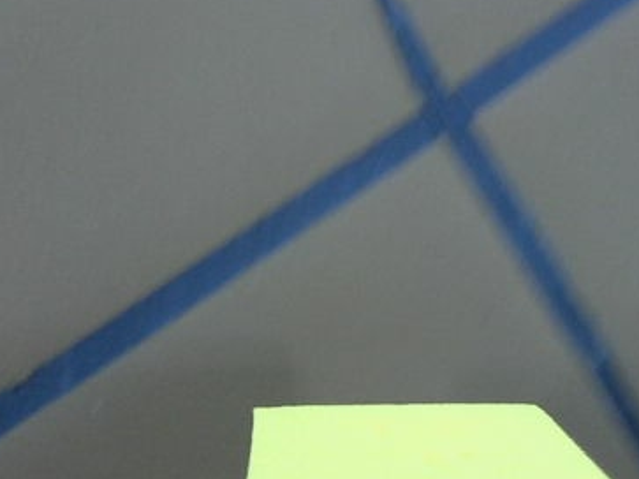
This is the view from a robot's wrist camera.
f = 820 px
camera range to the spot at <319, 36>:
22.8 centimetres
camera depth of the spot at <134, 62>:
22.3 centimetres
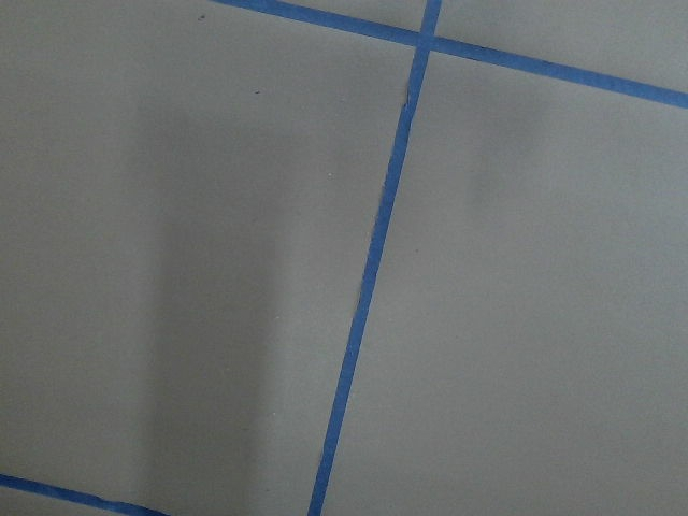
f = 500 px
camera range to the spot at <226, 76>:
35.4 centimetres
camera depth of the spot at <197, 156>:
36.0 centimetres
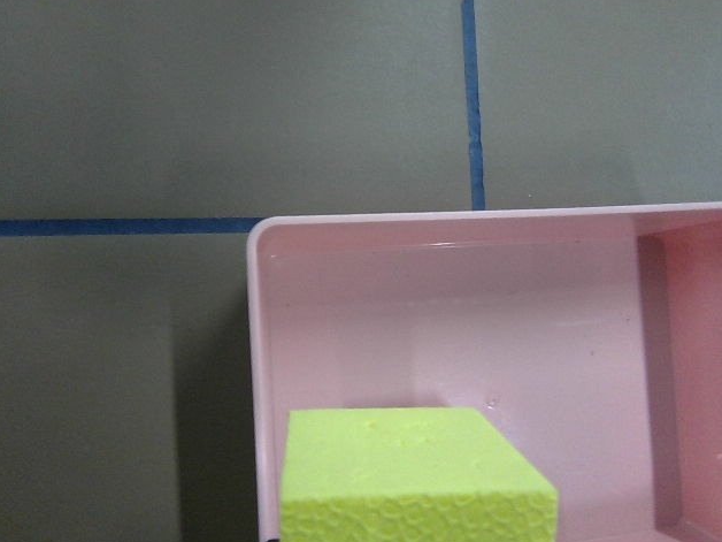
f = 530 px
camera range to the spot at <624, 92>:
41.4 centimetres
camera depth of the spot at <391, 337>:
36.6 centimetres
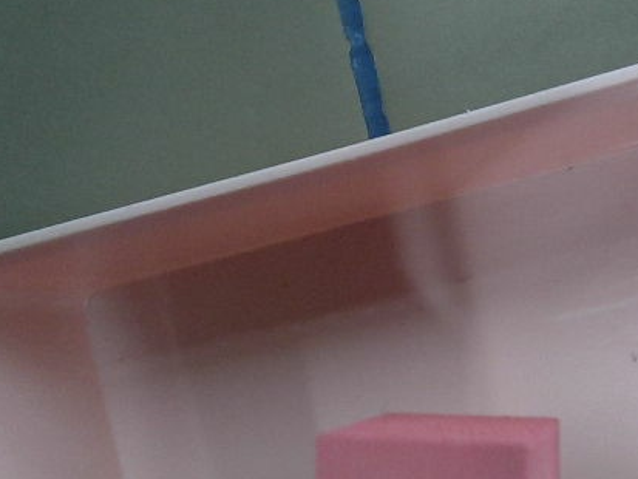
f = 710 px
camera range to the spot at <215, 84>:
33.1 centimetres
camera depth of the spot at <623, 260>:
28.7 centimetres
